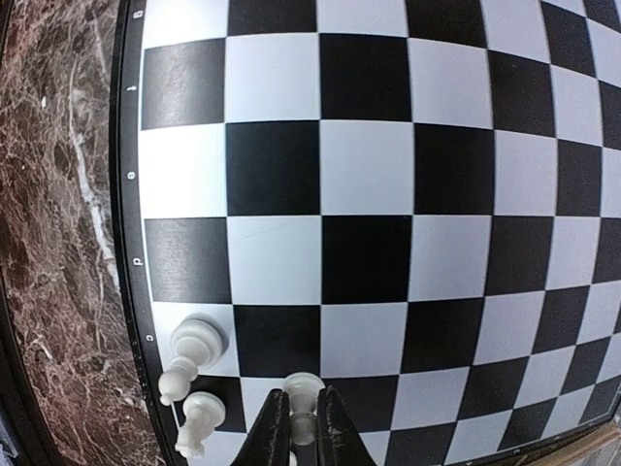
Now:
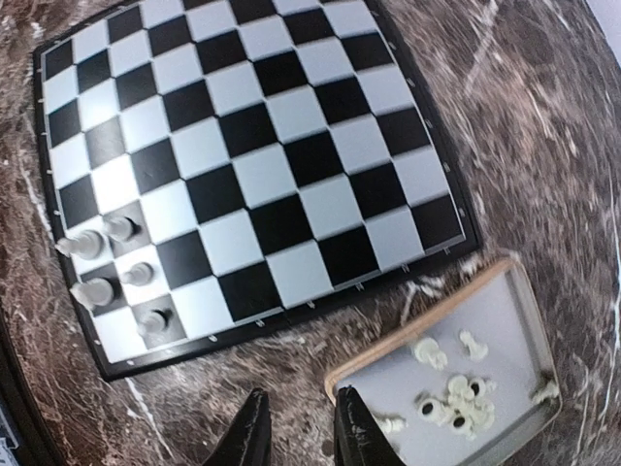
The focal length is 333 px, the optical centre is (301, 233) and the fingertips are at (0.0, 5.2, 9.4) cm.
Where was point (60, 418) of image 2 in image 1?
[84, 463]
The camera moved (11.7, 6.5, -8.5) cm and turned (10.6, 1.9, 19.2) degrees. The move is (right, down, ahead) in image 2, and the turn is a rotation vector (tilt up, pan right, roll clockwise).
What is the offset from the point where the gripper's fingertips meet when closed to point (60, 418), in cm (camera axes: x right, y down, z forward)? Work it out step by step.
Same point in image 1: (84, 463)
Lens distortion: too large to triangulate
Depth ≈ 20.1 cm
Right of the camera ≈ -20.5 cm
Down from the camera ≈ 15.8 cm
Offset = (right, down, depth) - fingertips = (-20.5, 15.8, 20.1) - (0.0, 5.2, 9.4) = (-20.5, 10.6, 10.7) cm
Is that point where the fingertips would close? no
